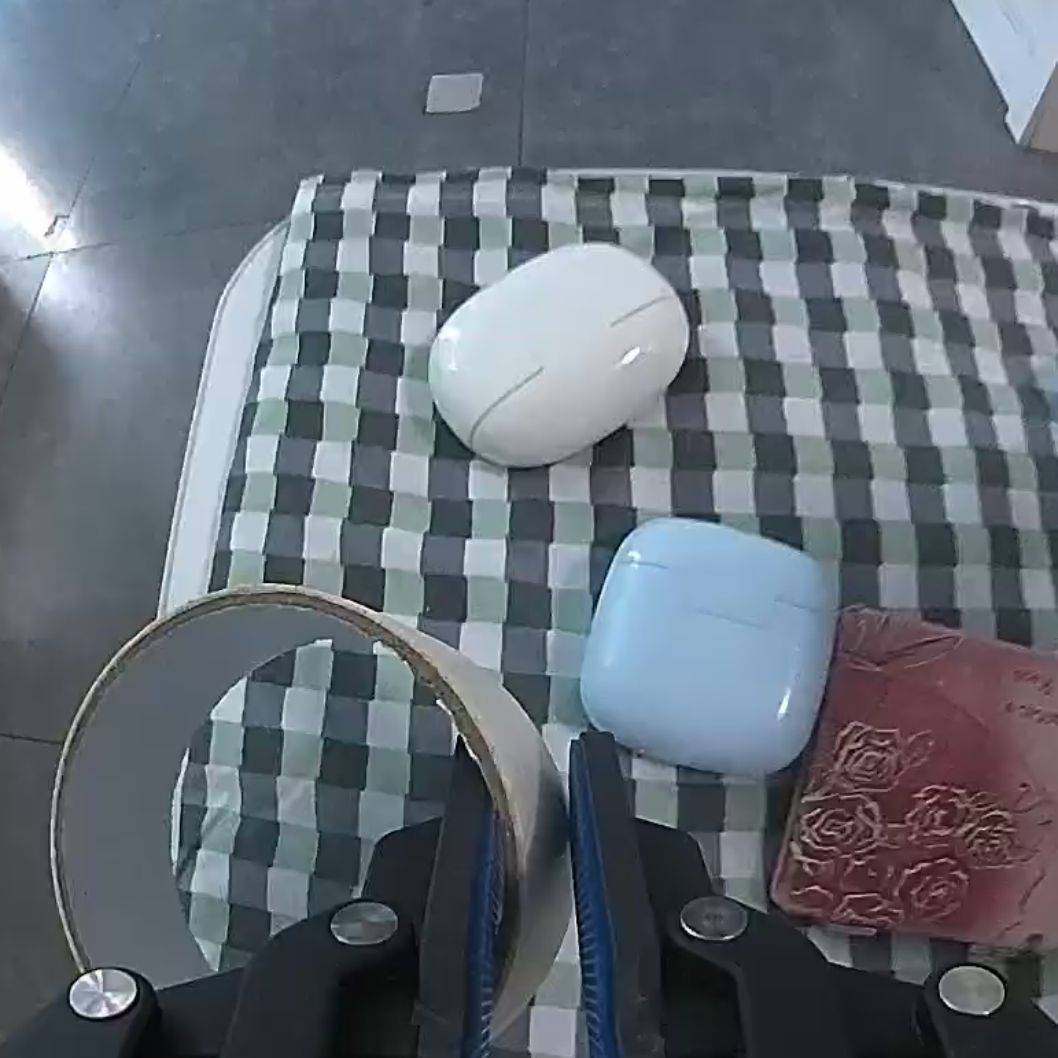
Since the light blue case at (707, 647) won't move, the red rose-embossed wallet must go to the left in the image to meet it.
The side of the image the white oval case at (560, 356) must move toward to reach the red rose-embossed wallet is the right.
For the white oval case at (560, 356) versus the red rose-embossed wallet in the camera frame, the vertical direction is up.
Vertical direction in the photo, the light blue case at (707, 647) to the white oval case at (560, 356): up.
